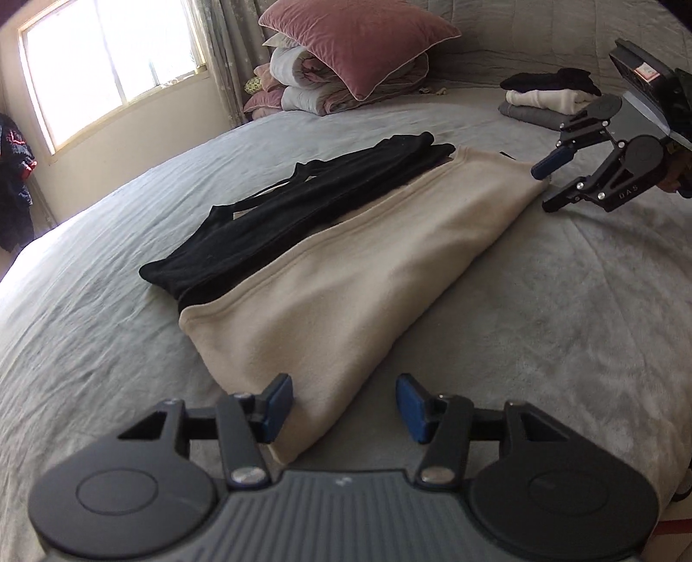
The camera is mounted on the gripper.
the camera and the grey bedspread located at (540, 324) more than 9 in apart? no
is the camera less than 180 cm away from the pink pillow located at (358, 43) yes
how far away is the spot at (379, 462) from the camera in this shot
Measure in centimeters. 13.3
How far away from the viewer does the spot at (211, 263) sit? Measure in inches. 11.0
